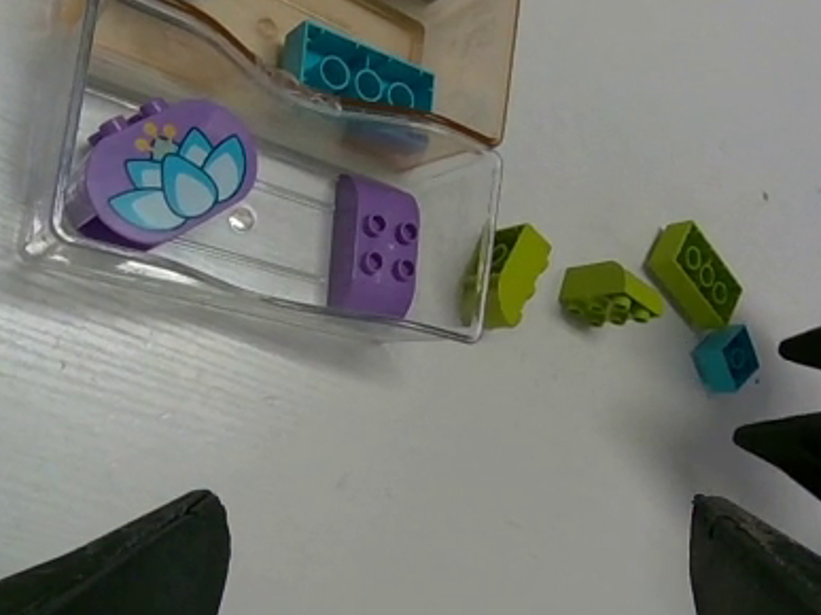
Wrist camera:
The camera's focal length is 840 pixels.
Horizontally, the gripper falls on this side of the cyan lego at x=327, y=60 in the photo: right
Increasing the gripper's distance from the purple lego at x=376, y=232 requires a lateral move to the right.
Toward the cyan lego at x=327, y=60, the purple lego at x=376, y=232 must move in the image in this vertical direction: up.
